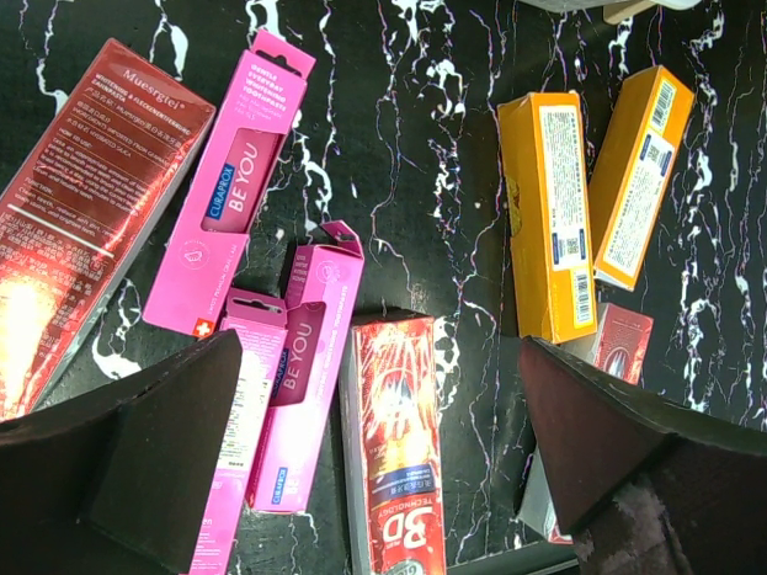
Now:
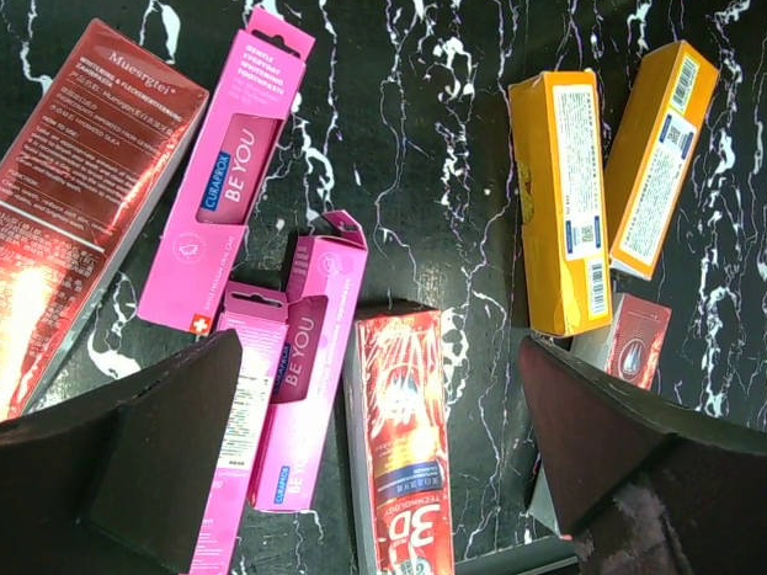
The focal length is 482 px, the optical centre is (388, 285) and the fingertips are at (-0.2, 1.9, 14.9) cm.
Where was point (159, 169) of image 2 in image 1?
[167, 179]
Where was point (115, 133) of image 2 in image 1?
[126, 145]
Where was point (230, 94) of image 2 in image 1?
[236, 109]
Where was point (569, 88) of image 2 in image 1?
[554, 108]
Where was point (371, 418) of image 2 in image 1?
[366, 420]
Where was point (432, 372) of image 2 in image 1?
[425, 377]
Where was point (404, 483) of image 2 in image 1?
[397, 485]
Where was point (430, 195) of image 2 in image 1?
[423, 207]
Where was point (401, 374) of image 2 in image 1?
[396, 379]
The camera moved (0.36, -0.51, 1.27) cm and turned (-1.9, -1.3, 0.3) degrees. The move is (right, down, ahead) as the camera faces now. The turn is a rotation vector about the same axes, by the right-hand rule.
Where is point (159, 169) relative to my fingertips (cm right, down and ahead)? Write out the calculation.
In image 1: (167, 179)
Lens distortion: small
With the camera's turn undone = (167, 179) rotated by (1.9, 1.3, -0.3) degrees = (178, 164)
Disparity in x = 178 - 159 = 19 px
Pixels from centre = 178 - 388 = -210 px
Depth = (focal length × move right - pixels from centre × move ahead) / disparity = (482 × 0.36 - (-210) × 1.27) / 19 = (173.52 - (-266.7)) / 19 = 440.22 / 19 = 23.2 cm
Right of the camera = (x - centre x) × depth / focal length = (159 - 388) × 23.2 / 482 = -11.0 cm
Down from the camera = (y - centre y) × depth / focal length = (169 - 285) × 23.2 / 482 = -5.6 cm
Offset = (right, down, depth) - fingertips = (-11.0, -5.6, 23.2) - (-0.2, 1.9, 14.9) = (-10.8, -7.5, 8.3) cm
Between the fingers? no
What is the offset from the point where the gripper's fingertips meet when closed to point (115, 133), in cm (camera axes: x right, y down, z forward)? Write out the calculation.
In image 1: (126, 145)
Lens distortion: small
With the camera's turn undone = (126, 145) rotated by (1.9, 1.3, -0.3) degrees = (137, 131)
Disparity in x = 137 - 115 = 22 px
Pixels from centre = 137 - 388 = -251 px
Depth = (focal length × move right - pixels from centre × move ahead) / disparity = (482 × 0.36 - (-251) × 1.27) / 22 = (173.52 - (-318.77)) / 22 = 492.29 / 22 = 22.4 cm
Right of the camera ≈ -12.9 cm
Down from the camera ≈ -7.1 cm
Offset = (right, down, depth) - fingertips = (-12.9, -7.1, 22.4) - (-0.2, 1.9, 14.9) = (-12.7, -9.0, 7.5) cm
Between the fingers? no
